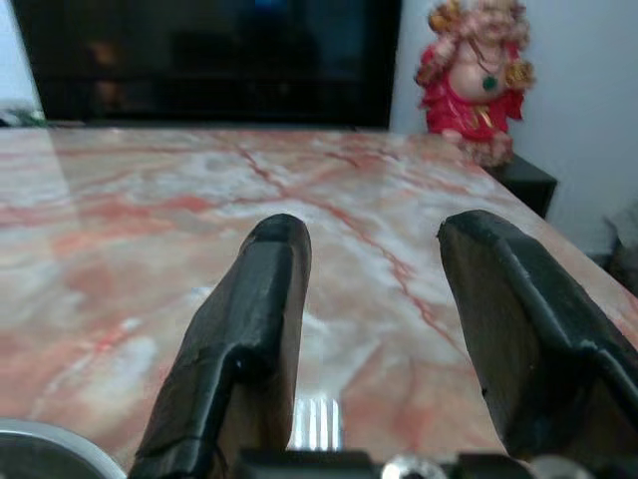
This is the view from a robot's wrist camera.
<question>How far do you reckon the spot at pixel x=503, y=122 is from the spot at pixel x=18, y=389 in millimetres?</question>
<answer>1224</answer>
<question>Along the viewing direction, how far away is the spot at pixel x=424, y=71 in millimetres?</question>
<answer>1070</answer>
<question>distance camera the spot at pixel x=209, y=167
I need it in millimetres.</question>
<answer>578</answer>
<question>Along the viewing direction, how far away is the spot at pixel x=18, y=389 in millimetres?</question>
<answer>228</answer>
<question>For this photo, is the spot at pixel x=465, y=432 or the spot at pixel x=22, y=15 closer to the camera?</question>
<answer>spot at pixel x=465, y=432</answer>
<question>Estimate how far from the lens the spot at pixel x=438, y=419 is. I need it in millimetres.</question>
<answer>216</answer>
